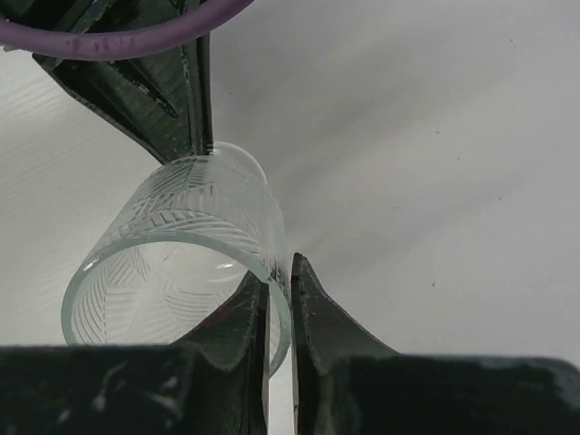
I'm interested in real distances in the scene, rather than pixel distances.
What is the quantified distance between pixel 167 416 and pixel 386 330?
29.9cm

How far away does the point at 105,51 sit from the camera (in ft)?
0.410

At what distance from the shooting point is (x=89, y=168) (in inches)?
11.84

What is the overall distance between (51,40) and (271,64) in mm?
200

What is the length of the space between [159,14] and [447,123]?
0.230 metres

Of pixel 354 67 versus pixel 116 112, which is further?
pixel 354 67

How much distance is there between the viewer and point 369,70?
313 millimetres

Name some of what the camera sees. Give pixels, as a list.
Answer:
- wine glass (189, 240)

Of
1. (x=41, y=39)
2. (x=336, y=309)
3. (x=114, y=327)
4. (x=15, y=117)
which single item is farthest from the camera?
(x=15, y=117)

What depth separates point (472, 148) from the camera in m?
0.316

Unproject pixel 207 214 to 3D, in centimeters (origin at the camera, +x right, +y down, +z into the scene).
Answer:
(-2.7, -0.1, 13.9)

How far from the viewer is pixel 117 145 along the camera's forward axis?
0.991 ft

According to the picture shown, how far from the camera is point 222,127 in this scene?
1.005 ft

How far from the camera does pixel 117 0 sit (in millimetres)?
156

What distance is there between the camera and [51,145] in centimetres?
30.0

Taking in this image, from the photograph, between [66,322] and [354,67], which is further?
[354,67]

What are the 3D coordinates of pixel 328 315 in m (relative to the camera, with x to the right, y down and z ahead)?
(0.009, 0.022, 0.093)

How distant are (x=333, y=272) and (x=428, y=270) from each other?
7.3cm
